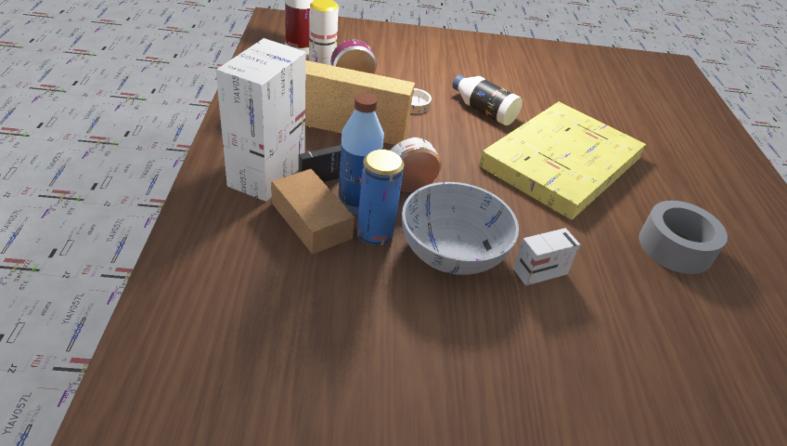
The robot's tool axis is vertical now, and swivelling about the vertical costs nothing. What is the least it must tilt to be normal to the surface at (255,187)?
90°.
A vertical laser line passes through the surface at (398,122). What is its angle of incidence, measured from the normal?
90°.
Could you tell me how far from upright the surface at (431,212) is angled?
38°.
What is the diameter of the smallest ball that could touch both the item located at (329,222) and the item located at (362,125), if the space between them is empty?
20 mm.
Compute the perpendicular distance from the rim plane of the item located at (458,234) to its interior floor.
59 mm.
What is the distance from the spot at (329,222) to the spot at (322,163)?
140 mm.
